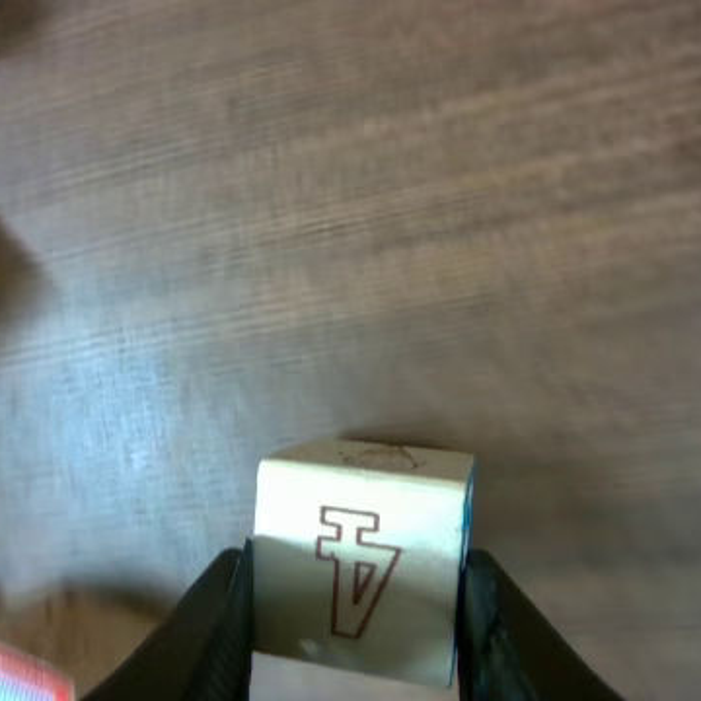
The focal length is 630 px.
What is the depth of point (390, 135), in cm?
12.6
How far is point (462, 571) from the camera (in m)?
0.088
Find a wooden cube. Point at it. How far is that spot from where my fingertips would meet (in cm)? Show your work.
Where the fingertips would meet: at (356, 580), depth ≈ 9.5 cm
Wooden cube: at (361, 503), depth ≈ 8.9 cm
Forward = object depth - fingertip depth = 8.9 - 9.5 = -0.6 cm
Right of the fingertips ≈ 0.1 cm
Down from the fingertips ≈ -1.3 cm
Distance = sqrt(forward^2 + right^2 + down^2) = sqrt((-0.6)^2 + 0.1^2 + (-1.3)^2) = 1.4 cm
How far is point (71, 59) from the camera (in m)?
0.145
